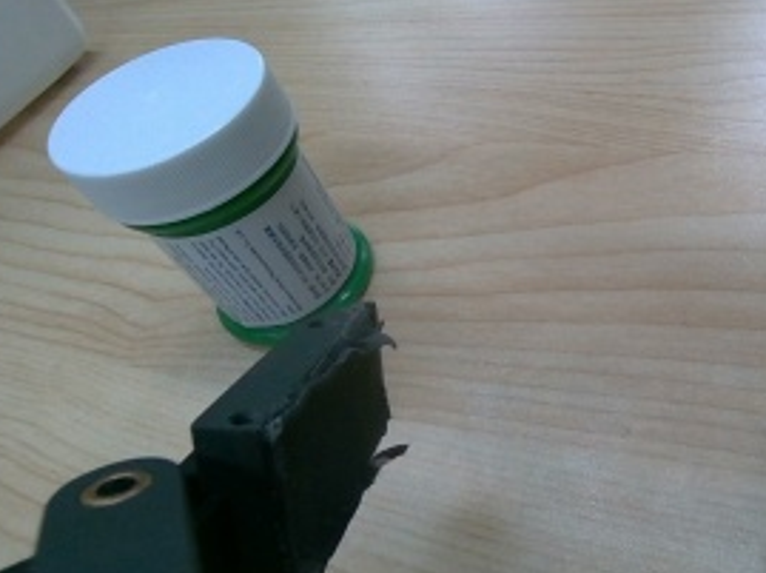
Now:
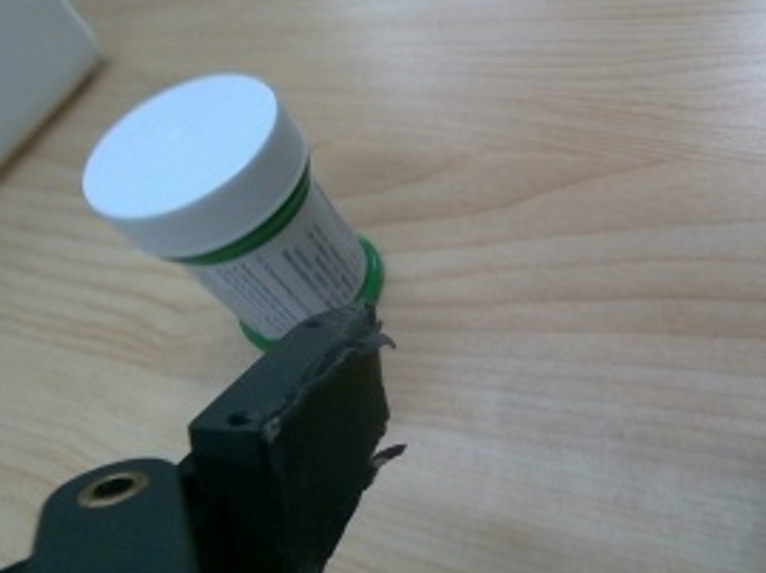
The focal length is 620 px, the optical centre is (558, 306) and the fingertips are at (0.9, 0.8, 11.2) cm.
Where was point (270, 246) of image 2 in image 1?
[251, 219]
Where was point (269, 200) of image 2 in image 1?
[252, 165]
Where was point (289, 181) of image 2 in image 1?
[275, 146]
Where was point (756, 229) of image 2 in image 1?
out of view
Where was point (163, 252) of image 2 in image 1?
[130, 219]
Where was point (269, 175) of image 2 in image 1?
[254, 134]
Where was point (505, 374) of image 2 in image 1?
[502, 367]
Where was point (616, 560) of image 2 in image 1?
[623, 566]
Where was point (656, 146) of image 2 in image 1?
[662, 138]
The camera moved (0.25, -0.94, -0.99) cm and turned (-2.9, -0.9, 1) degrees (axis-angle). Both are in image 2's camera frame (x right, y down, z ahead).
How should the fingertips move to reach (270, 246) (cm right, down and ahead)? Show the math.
In image 1: (251, 219)
Lens distortion: small
With the camera's turn undone = (251, 219) rotated by (2.9, 0.9, -1) degrees = (259, 193)
Shift in y = 193 − 246 = -53 px
Pixels from centre = 193 − 306 = -113 px
Depth = (focal length × move down − pixels from centre × move ahead) ÷ shift = (620 × (-0.94) − (-113) × (-0.99)) ÷ (-53) = (-582.8 − 111.87) ÷ (-53) = -694.67 ÷ (-53) = 13.1 cm
Right of the camera = (x − centre x) × depth ÷ focal length = (270 − 558) × 13.1 ÷ 620 = -6.1 cm
Down from the camera = (y − centre y) × depth ÷ focal length = (246 − 306) × 13.1 ÷ 620 = -1.3 cm
Offset = (right, down, depth) − fingertips = (-6.1, -1.3, 13.1) − (0.9, 0.8, 11.2) = (-7.0, -2.1, 1.9) cm
If I closed now, would that point be between the fingertips? no
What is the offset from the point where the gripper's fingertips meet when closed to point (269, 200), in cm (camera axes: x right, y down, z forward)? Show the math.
In image 1: (252, 165)
Lens distortion: small
With the camera's turn undone = (252, 165) rotated by (2.9, 0.9, -1) degrees = (258, 138)
Shift in y = 138 − 200 = -62 px
Pixels from centre = 138 − 306 = -168 px
Depth = (focal length × move down − pixels from centre × move ahead) ÷ shift = (620 × (-0.94) − (-168) × (-0.99)) ÷ (-62) = (-582.8 − 166.32) ÷ (-62) = -749.12 ÷ (-62) = 12.1 cm
Right of the camera = (x − centre x) × depth ÷ focal length = (269 − 558) × 12.1 ÷ 620 = -5.6 cm
Down from the camera = (y − centre y) × depth ÷ focal length = (200 − 306) × 12.1 ÷ 620 = -2.1 cm
Offset = (right, down, depth) − fingertips = (-5.6, -2.1, 12.1) − (0.9, 0.8, 11.2) = (-6.5, -2.9, 0.9) cm
If I closed now, would that point be between the fingertips? no
